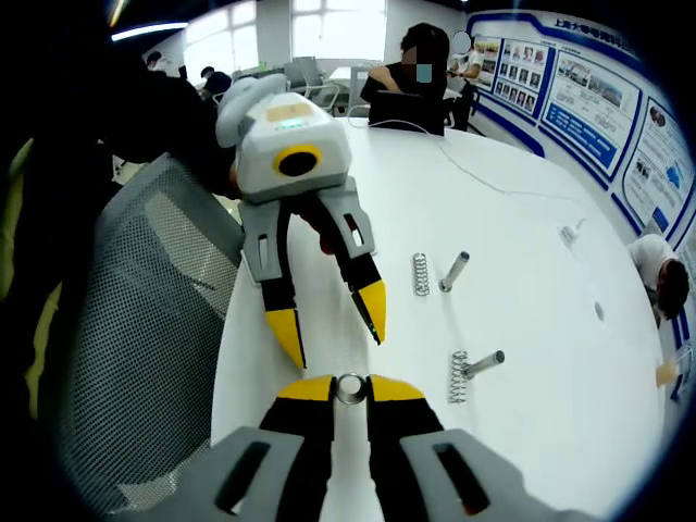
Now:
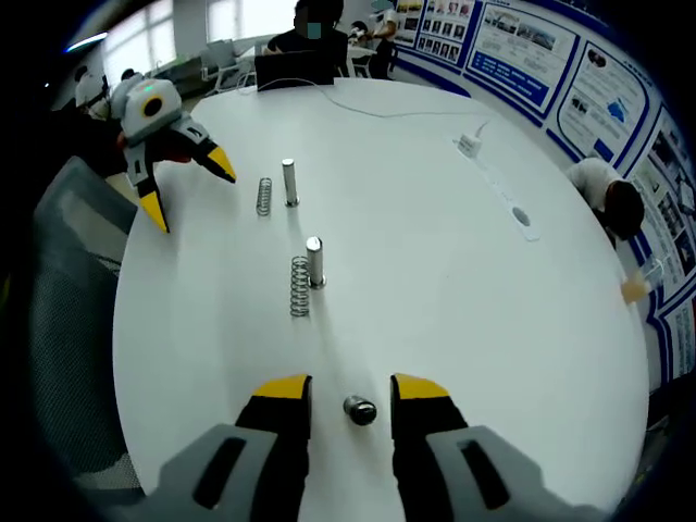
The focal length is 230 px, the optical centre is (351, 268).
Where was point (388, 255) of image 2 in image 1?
[517, 352]
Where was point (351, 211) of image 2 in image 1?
[493, 305]
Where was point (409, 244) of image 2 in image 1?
[531, 342]
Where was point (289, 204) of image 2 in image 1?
[442, 289]
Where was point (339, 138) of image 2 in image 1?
[471, 213]
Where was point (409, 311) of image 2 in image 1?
[524, 401]
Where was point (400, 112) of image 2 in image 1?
[511, 185]
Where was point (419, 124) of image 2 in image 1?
[528, 203]
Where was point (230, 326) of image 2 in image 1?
hidden
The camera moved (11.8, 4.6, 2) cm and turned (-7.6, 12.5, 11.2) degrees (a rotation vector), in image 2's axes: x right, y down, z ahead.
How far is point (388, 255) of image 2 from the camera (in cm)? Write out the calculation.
Same point in image 1: (517, 352)
Lens distortion: too large to triangulate
Depth by eye ≈ 22.7 cm
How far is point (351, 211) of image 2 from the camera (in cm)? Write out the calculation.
Same point in image 1: (493, 305)
Lens distortion: too large to triangulate
Depth by eye ≈ 25.1 cm
